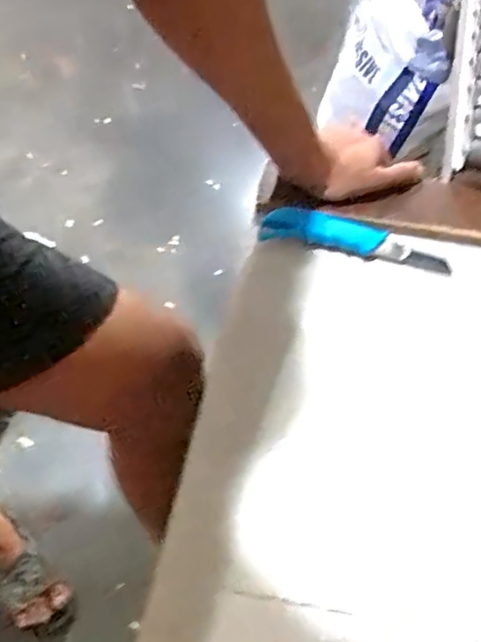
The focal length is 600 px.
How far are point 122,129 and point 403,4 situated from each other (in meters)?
0.988

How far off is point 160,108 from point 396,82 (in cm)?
85.4

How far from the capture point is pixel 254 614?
1.470ft

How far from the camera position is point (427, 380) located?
31.20 inches

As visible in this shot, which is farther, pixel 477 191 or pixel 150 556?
pixel 150 556

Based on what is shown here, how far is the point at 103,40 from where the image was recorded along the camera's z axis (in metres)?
1.933

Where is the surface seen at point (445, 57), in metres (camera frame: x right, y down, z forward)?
(0.438, -0.564, 1.204)

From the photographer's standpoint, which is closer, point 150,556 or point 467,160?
point 467,160

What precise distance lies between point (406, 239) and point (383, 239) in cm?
2.7

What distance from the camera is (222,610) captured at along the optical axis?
449mm

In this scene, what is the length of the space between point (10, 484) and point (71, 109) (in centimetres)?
117.1

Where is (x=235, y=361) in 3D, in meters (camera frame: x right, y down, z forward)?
(-0.003, 0.035, 0.558)

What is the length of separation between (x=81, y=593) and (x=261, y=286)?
37.68 inches

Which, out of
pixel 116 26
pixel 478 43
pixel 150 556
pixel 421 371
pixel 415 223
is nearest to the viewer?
pixel 415 223

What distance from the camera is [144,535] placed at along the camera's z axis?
1359 mm

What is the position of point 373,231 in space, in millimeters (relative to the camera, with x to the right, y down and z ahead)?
(136, -91, 591)

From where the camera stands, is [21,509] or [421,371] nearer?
[421,371]

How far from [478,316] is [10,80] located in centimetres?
178.6

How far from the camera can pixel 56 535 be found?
1337mm

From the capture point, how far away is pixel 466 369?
76.7cm

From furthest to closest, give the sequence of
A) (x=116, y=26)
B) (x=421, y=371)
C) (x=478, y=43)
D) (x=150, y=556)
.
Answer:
(x=116, y=26), (x=150, y=556), (x=421, y=371), (x=478, y=43)

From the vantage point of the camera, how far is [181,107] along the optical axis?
6.123 ft

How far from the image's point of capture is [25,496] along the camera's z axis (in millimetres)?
1366
